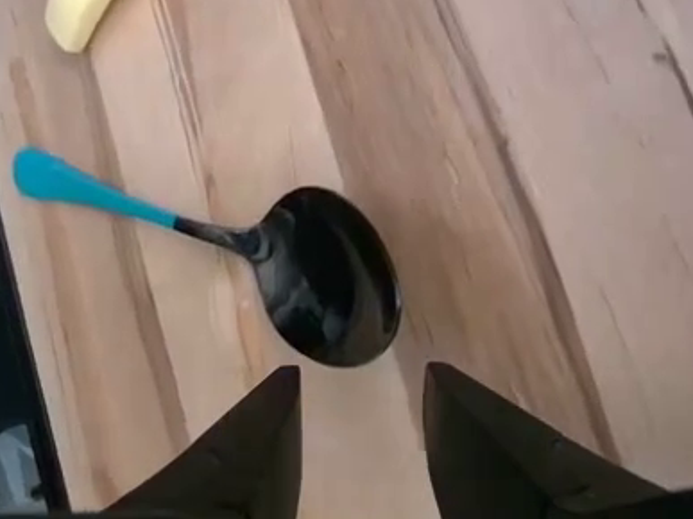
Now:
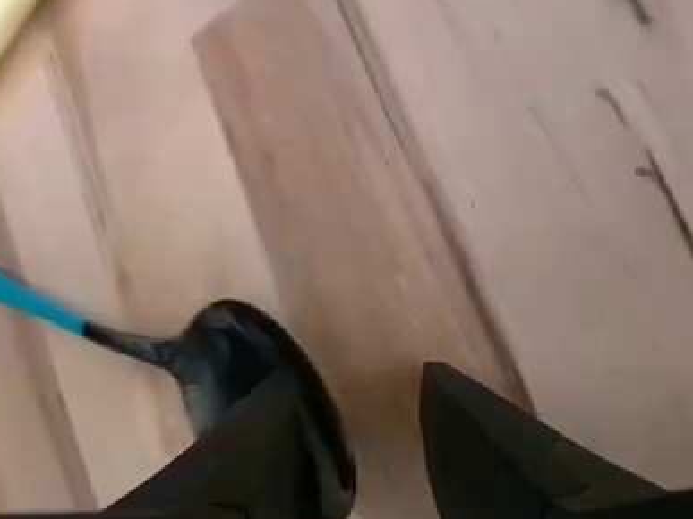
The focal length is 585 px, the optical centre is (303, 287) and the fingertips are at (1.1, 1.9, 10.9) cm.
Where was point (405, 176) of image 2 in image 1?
[455, 71]
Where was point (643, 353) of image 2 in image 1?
[653, 214]
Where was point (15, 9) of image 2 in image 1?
out of view
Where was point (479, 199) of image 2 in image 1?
[518, 90]
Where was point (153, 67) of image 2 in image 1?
out of view
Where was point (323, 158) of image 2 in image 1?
[386, 61]
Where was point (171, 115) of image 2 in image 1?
[257, 34]
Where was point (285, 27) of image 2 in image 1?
out of view
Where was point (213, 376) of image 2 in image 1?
[285, 249]
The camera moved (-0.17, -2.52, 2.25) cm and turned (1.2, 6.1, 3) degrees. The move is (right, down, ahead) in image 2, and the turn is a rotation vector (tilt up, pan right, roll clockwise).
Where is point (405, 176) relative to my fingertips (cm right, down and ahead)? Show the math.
In image 1: (455, 71)
Lens distortion: small
Corrected for the turn = (455, 71) rotated by (-1.2, -6.1, -3) degrees = (378, 83)
Parallax in y = 83 − 176 = -93 px
Pixels from centre = 83 − 287 = -204 px
Depth = (focal length × move down − pixels from centre × move ahead) ÷ parallax = (585 × (-2.52) − (-204) × 2.25) ÷ (-93) = (-1474.2 − (-459)) ÷ (-93) = -1015.2 ÷ (-93) = 10.9 cm
Right of the camera = (x − centre x) × depth ÷ focal length = (405 − 303) × 10.9 ÷ 585 = 1.9 cm
Down from the camera = (y − centre y) × depth ÷ focal length = (176 − 287) × 10.9 ÷ 585 = -2.1 cm
From the fingertips = (right, down, depth) − fingertips = (1.9, -2.1, 10.9) − (1.1, 1.9, 10.9) = (0.8, -4.0, 0.0) cm
If I closed now, would that point be between the fingertips? no
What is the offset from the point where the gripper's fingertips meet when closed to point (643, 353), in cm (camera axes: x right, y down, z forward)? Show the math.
In image 1: (653, 214)
Lens distortion: small
Corrected for the turn = (653, 214) rotated by (-1.2, -6.1, -3) degrees = (569, 214)
Parallax in y = 214 − 353 = -139 px
Pixels from centre = 214 − 287 = -73 px
Depth = (focal length × move down − pixels from centre × move ahead) ÷ parallax = (585 × (-2.52) − (-73) × 2.25) ÷ (-139) = (-1474.2 − (-164.25)) ÷ (-139) = -1309.95 ÷ (-139) = 9.4 cm
Right of the camera = (x − centre x) × depth ÷ focal length = (643 − 303) × 9.4 ÷ 585 = 5.5 cm
Down from the camera = (y − centre y) × depth ÷ focal length = (353 − 287) × 9.4 ÷ 585 = 1.1 cm
From the fingertips = (right, down, depth) − fingertips = (5.5, 1.1, 9.4) − (1.1, 1.9, 10.9) = (4.4, -0.8, -1.5) cm
If I closed now, would that point be between the fingertips? maybe
